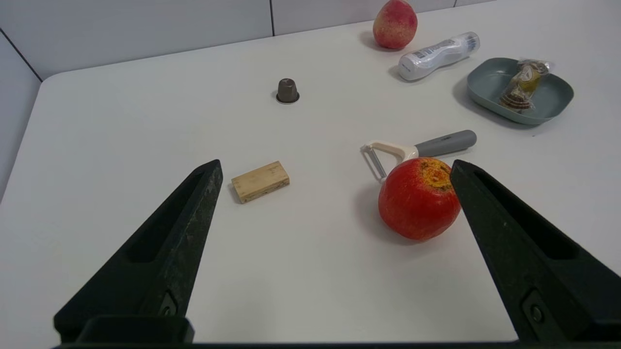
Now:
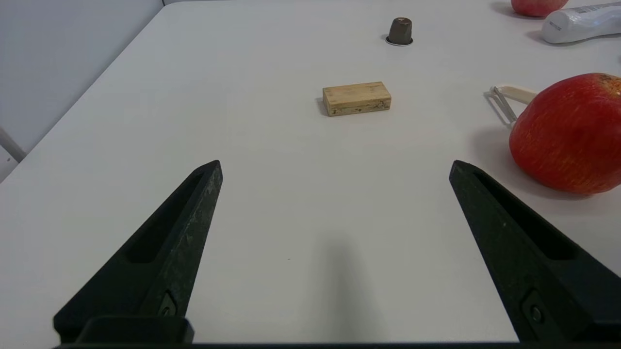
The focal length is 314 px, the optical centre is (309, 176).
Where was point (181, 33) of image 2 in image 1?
[74, 120]
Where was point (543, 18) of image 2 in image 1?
[399, 51]
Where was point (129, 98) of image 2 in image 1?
[46, 223]
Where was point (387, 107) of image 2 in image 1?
[287, 184]
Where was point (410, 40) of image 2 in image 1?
[297, 97]
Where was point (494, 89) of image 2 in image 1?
[366, 146]
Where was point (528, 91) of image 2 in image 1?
[390, 145]
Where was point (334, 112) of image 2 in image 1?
[245, 200]
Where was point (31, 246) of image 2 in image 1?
out of view
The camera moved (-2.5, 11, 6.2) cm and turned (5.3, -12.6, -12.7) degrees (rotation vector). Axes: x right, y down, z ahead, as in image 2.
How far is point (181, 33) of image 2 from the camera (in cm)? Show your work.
Match in image 1: (74, 120)
Lens distortion: small
With the camera's turn undone = (74, 120) rotated by (-5.3, 12.6, 12.7) degrees = (182, 118)
Disparity in y = 118 - 33 = 85 px
Pixels from centre = 118 - 176 = -58 px
Depth = (focal length * move down - pixels from centre * move ahead) / disparity = (314 * 11 - (-58) * 6.2) / 85 = (3454 - (-359.6)) / 85 = 3813.6 / 85 = 44.9 cm
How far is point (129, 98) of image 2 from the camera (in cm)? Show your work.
Match in image 1: (46, 223)
Lens distortion: small
With the camera's turn undone = (46, 223) rotated by (-5.3, 12.6, 12.7) degrees = (138, 200)
Disparity in y = 200 - 98 = 102 px
Pixels from centre = 200 - 176 = 24 px
Depth = (focal length * move down - pixels from centre * move ahead) / disparity = (314 * 11 - 24 * 6.2) / 102 = (3454 - 148.8) / 102 = 3305.2 / 102 = 32.4 cm
